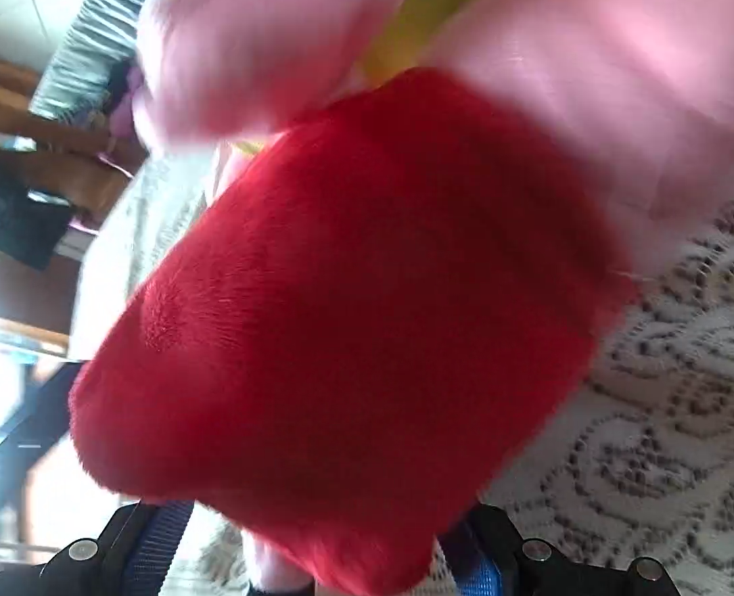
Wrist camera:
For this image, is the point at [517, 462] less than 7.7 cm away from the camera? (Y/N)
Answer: N.
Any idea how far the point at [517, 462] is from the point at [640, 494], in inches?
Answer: Approximately 1.5 in.
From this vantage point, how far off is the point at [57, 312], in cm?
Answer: 217.7 cm, roughly.
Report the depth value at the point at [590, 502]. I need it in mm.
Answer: It's roughly 91 mm from the lens.
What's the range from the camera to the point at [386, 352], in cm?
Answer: Around 6.8 cm.
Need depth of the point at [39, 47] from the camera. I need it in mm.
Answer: Maybe 1445 mm.
